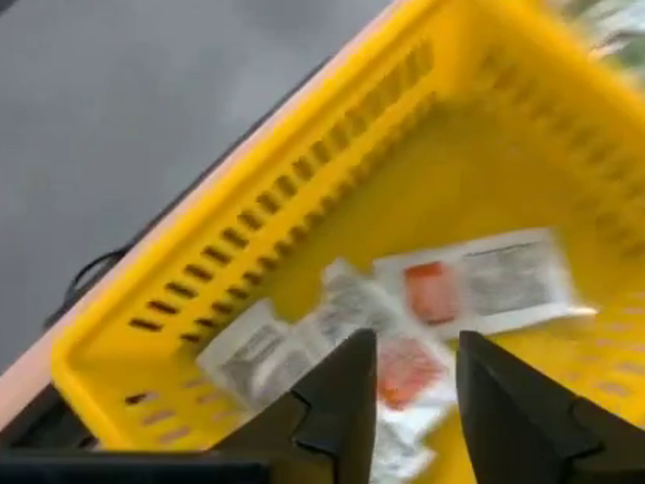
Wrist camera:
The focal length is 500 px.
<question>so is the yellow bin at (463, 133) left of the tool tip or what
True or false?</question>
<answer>False.</answer>
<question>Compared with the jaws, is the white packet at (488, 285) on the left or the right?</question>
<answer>Right.</answer>
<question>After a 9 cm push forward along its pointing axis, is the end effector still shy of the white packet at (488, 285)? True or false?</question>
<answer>False.</answer>
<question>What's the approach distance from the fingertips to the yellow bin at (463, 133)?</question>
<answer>3.4 in.</answer>
